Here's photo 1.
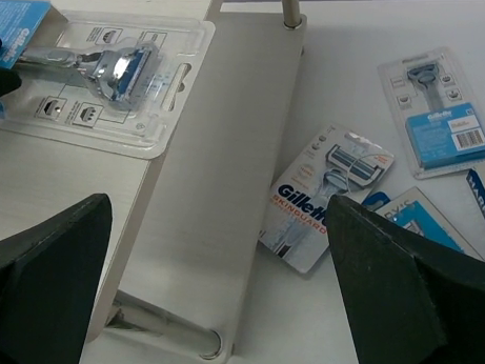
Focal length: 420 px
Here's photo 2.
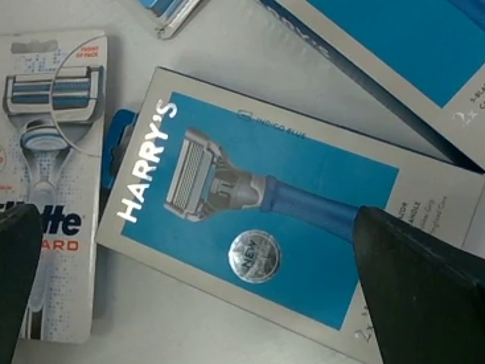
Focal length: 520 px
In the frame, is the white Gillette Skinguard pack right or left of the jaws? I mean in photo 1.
right
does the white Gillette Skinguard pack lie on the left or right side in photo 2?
left
